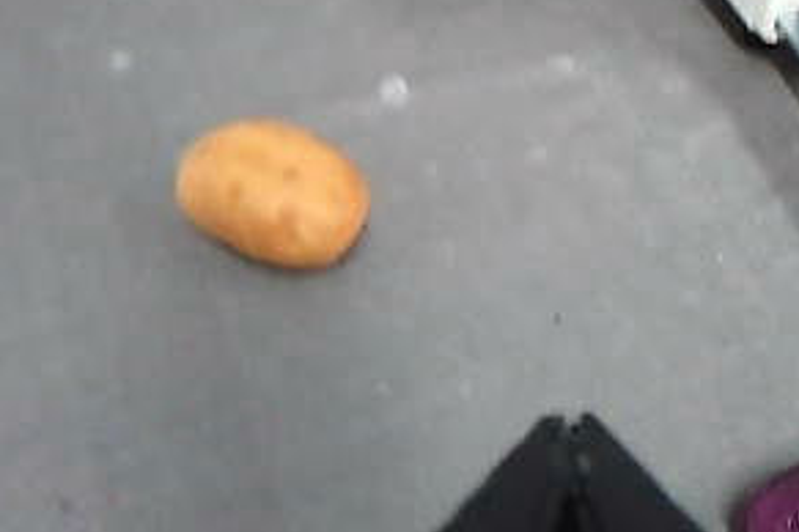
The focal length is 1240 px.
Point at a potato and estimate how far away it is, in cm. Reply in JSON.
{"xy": [262, 187], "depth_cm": 54.4}
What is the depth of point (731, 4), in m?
0.711
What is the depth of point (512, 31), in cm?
69.2
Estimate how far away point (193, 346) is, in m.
0.551
